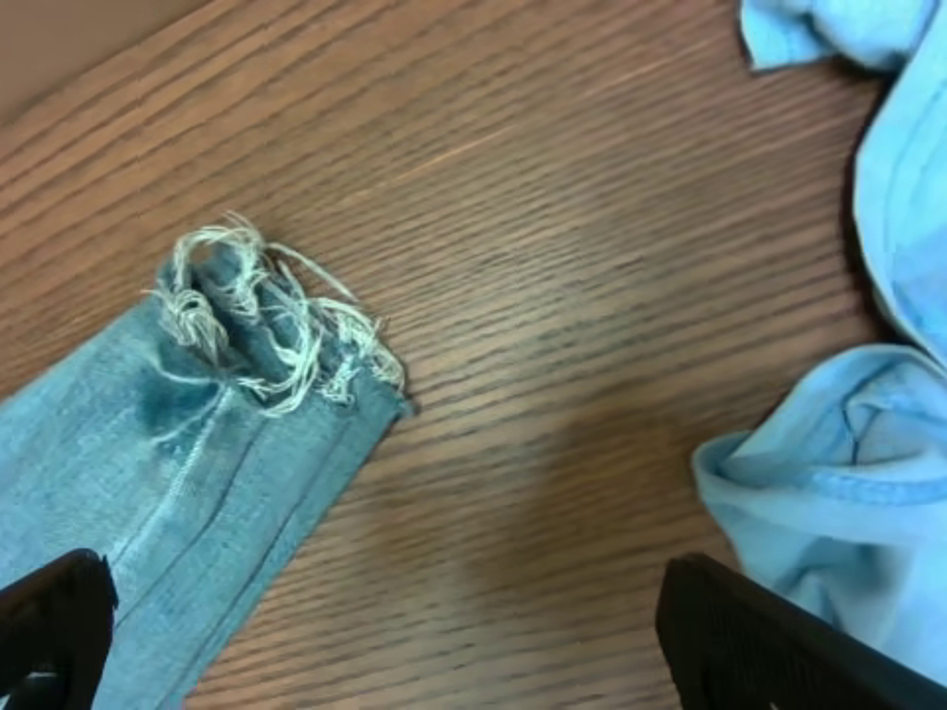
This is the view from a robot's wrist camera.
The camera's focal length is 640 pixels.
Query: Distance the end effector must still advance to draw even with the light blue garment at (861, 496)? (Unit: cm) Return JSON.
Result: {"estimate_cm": 3.9}
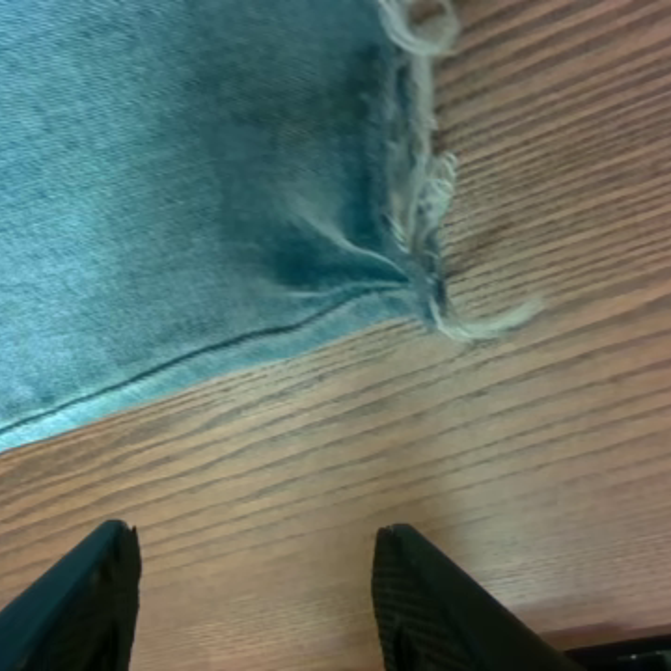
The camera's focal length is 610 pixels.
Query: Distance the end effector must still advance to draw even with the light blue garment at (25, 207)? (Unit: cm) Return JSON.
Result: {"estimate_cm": 6.8}
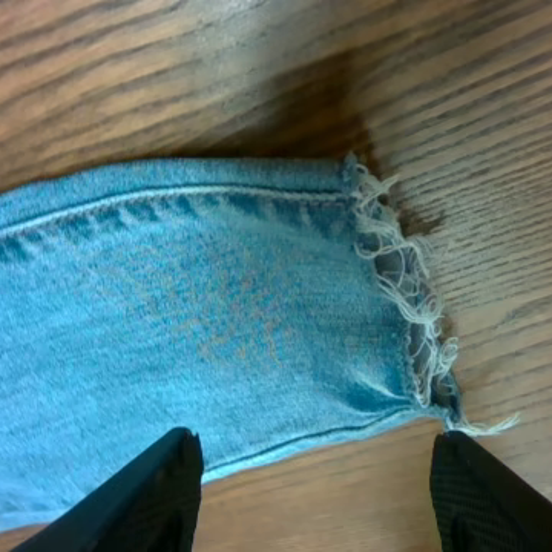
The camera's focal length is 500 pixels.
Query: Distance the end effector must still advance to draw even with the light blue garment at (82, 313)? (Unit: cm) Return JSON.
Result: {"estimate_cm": 7.8}
